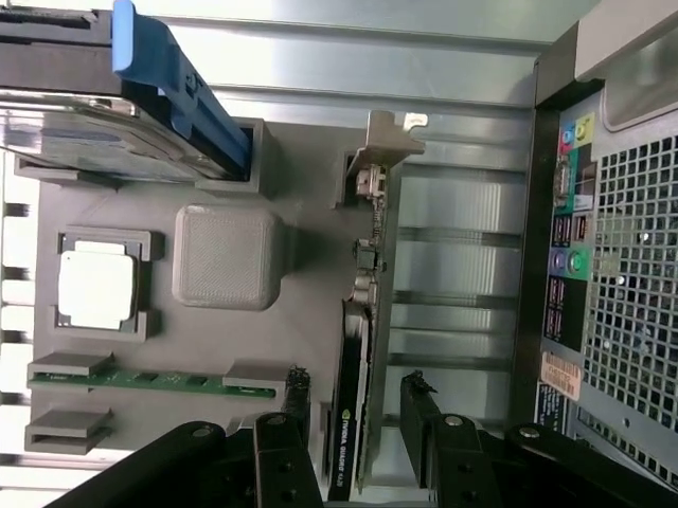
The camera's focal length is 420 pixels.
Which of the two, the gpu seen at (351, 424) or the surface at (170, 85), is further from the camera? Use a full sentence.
Between the surface at (170, 85) and the gpu seen at (351, 424), the one that lies farther from the camera is the gpu seen at (351, 424).
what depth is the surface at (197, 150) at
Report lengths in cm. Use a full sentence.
The depth of the surface at (197, 150) is 15.4 cm.
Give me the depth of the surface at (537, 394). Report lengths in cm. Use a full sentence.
The camera is separated from the surface at (537, 394) by 25.0 cm.
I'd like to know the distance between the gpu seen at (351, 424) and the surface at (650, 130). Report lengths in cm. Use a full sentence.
The real-world distance between the gpu seen at (351, 424) and the surface at (650, 130) is approximately 17.9 cm.
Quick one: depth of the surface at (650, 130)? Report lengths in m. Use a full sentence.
The camera sees the surface at (650, 130) at a depth of 0.172 m.
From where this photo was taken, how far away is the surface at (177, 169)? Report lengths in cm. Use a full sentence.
The surface at (177, 169) lies at roughly 19.9 cm from the camera.
